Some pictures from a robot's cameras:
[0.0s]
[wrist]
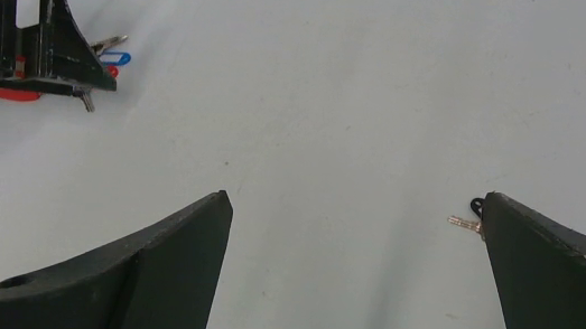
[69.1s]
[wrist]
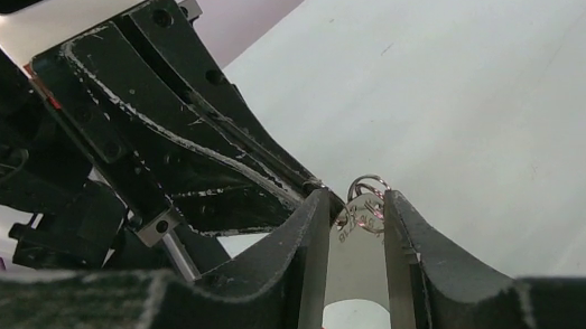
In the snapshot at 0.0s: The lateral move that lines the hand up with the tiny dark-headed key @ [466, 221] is 10 cm right.
